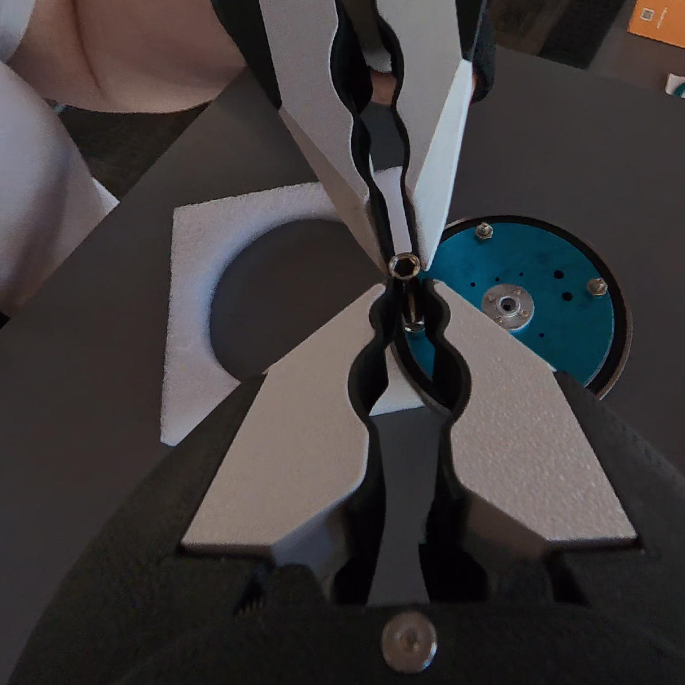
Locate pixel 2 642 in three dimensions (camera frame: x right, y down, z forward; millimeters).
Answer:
(-122, 111, 197)

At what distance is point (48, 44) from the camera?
12.49 inches

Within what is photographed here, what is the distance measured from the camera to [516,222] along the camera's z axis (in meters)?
0.182

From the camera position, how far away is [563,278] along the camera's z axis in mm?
167

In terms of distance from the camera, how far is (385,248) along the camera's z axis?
14.6 cm

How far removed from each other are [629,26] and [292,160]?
0.978 meters

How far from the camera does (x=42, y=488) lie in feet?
0.714

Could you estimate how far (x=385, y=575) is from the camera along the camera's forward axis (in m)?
0.170

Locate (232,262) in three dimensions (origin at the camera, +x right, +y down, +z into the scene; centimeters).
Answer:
(-5.1, -4.0, 23.8)

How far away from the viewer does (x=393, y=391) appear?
18.3 cm

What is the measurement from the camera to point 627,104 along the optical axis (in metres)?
0.219

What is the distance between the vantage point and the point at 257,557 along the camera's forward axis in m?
0.067

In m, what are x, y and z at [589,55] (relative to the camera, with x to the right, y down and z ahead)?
(0.492, -0.568, 0.808)
